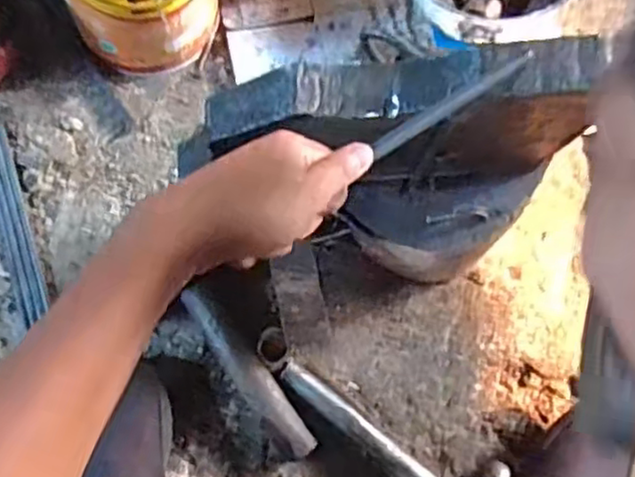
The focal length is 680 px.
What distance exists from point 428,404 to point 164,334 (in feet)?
0.943

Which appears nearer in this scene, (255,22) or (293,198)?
(293,198)

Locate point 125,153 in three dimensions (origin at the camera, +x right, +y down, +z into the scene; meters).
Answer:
(-0.223, -0.098, 0.792)

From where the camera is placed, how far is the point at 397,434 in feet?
2.298

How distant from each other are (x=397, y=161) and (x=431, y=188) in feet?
0.128

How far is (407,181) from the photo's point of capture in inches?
23.04

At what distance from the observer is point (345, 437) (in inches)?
27.12

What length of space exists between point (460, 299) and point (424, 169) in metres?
0.217

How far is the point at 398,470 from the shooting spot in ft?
2.194

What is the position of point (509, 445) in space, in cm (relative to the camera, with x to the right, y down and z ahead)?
(19.9, 21.6, 71.3)

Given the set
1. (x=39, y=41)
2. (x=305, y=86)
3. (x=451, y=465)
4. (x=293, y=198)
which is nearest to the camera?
(x=293, y=198)

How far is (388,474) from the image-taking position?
0.675m

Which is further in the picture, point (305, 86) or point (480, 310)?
point (480, 310)

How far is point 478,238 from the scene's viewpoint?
597mm

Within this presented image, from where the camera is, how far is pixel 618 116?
10.80 inches

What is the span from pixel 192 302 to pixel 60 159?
9.48 inches

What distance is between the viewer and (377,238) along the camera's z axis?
2.010 ft

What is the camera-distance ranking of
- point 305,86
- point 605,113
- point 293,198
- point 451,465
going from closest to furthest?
point 605,113 → point 293,198 → point 305,86 → point 451,465

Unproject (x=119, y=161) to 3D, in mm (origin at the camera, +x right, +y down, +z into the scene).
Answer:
(-230, -89, 789)

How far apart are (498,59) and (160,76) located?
0.504 metres

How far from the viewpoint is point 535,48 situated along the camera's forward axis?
0.417 metres

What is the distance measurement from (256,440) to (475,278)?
0.293 meters

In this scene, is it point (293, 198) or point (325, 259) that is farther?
point (325, 259)
